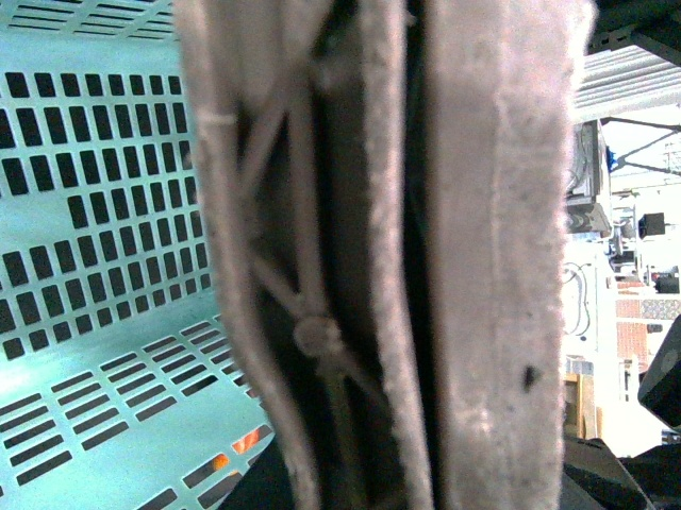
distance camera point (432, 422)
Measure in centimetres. 5.6
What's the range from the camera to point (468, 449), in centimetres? 5.6
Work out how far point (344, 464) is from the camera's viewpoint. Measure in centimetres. 5.8
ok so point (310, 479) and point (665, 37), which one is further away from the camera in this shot point (665, 37)
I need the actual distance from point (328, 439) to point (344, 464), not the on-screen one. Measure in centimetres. 0.4
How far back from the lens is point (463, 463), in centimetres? 5.6
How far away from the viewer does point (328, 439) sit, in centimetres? 6.0
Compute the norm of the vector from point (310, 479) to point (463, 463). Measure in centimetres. 2.1
